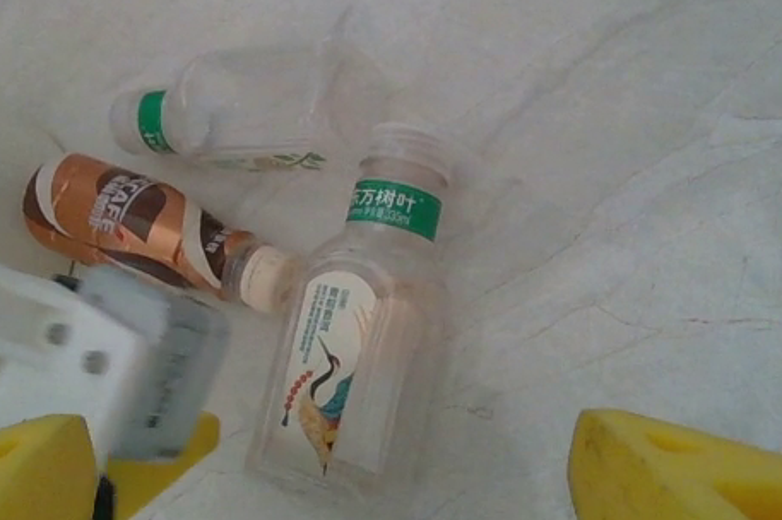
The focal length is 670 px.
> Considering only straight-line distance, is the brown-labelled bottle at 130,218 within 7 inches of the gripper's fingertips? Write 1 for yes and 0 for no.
0
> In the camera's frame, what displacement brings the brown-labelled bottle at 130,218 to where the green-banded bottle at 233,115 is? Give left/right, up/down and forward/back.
2.1 inches to the right; 2.0 inches up; 0.2 inches back
